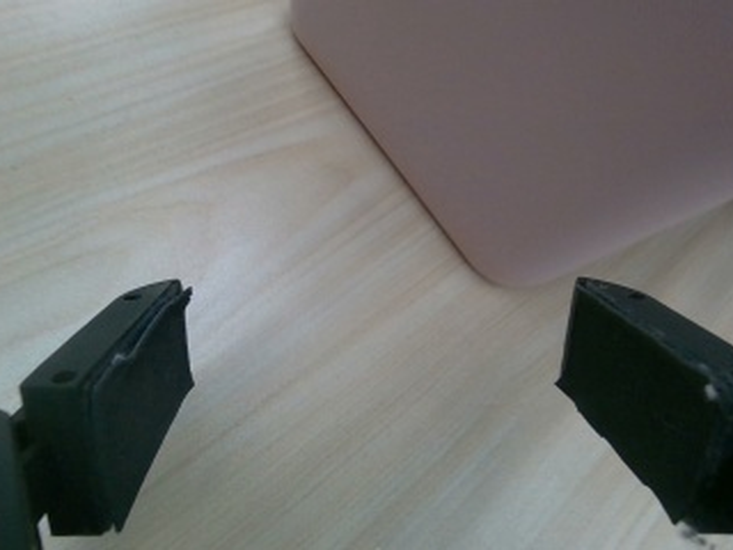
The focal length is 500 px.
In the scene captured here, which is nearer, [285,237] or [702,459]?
[702,459]

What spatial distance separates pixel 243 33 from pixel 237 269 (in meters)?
0.097

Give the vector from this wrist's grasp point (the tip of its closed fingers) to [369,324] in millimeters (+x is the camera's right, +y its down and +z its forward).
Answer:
(0, 9, 54)

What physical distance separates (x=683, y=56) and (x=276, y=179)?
0.386 feet

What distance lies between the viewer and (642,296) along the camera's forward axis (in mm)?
91

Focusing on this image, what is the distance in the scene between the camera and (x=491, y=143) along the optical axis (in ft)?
0.484

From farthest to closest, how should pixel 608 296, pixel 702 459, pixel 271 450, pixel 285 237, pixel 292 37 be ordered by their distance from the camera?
1. pixel 292 37
2. pixel 285 237
3. pixel 271 450
4. pixel 608 296
5. pixel 702 459

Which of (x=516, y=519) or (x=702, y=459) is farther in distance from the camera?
(x=516, y=519)

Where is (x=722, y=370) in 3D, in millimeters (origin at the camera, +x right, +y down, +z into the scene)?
(47, 13, 69)

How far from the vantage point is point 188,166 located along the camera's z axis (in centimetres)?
16.2

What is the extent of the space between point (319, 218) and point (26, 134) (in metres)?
0.096

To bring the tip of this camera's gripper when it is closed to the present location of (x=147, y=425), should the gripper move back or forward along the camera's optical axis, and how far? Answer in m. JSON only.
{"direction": "back", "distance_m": 0.036}

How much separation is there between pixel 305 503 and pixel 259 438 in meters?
0.022

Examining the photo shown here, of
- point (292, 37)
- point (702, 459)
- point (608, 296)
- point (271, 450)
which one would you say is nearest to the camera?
point (702, 459)

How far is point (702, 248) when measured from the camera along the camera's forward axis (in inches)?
9.56

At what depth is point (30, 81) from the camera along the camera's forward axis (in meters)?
0.151

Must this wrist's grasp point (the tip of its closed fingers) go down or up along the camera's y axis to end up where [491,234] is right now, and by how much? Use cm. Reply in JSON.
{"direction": "up", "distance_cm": 2.1}

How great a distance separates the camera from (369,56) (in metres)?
0.163

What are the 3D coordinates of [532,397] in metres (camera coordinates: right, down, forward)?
(0.058, 0.043, 0.180)

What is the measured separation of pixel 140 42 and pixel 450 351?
15.5cm

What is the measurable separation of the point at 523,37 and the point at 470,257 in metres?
0.078

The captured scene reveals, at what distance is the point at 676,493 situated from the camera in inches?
2.90

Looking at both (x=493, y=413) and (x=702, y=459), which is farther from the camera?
(x=493, y=413)

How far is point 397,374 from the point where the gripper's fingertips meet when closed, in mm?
58

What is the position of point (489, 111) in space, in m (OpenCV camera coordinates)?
(0.034, -0.046, 0.142)

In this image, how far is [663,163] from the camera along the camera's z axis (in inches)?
4.58

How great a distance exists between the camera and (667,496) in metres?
0.076
